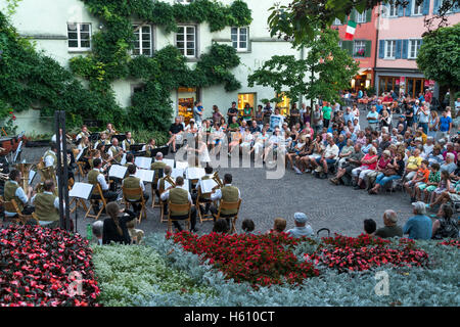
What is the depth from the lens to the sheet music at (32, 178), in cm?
1278.9
